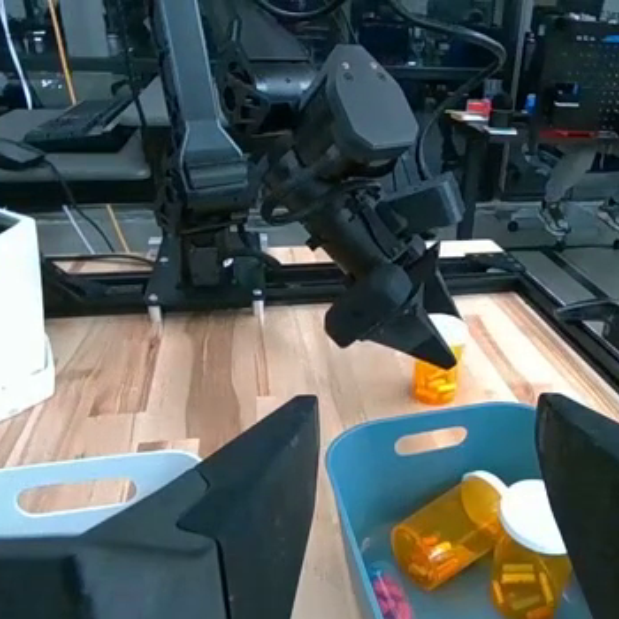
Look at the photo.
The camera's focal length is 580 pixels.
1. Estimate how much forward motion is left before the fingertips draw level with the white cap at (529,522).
Approximately 0.140m.
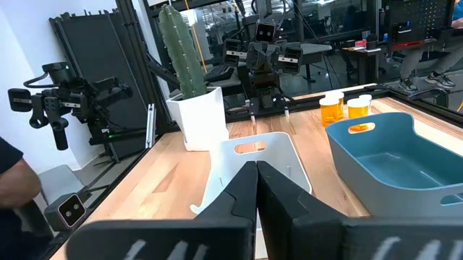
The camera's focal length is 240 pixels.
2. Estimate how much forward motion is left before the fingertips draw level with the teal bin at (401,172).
Approximately 0.227m.
